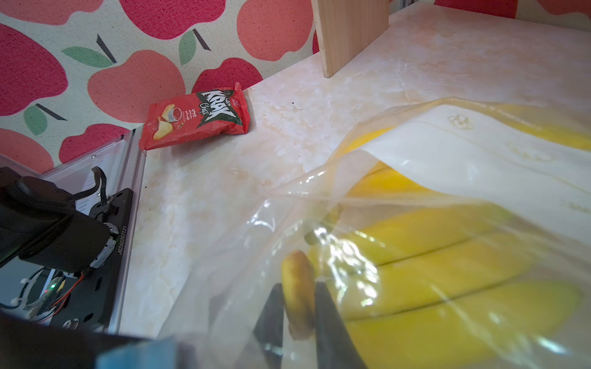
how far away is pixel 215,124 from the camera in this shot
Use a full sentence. The distance from the camera to pixel 215,124 is 35.5 centimetres.
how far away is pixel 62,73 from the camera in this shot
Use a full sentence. The distance from the camera to pixel 62,73 is 39.8 centimetres.
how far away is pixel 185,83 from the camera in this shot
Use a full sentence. The distance from the camera to pixel 185,83 is 48.8 centimetres.
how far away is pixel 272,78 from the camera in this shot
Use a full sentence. The distance from the camera to pixel 272,78 is 47.4 centimetres.
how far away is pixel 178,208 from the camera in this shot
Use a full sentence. The distance from the camera to pixel 178,208 is 30.7 centimetres.
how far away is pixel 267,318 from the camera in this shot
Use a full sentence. The distance from the camera to pixel 267,318 is 7.4 centimetres.
